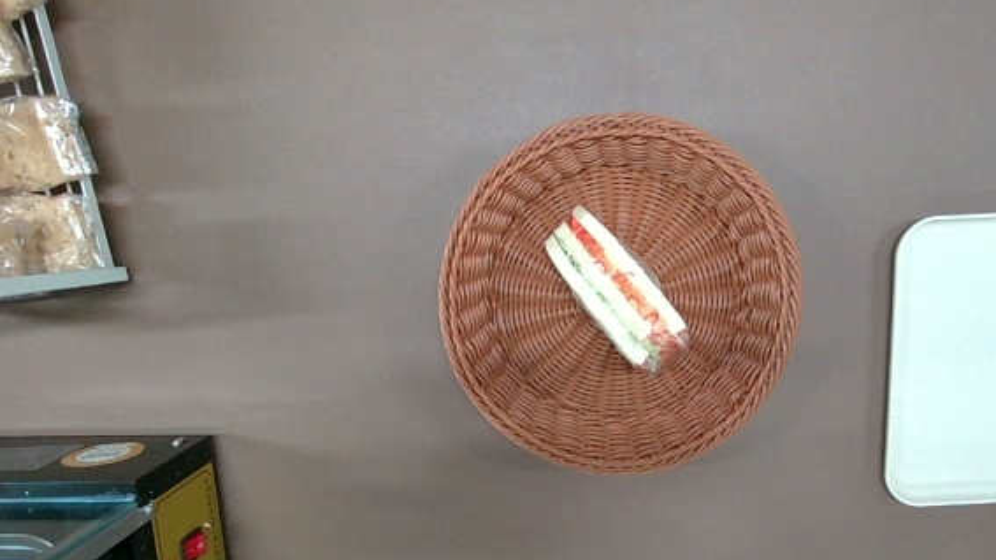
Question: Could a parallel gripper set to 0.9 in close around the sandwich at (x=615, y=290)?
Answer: No.

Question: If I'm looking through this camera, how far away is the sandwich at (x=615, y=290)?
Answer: 51.6 cm.

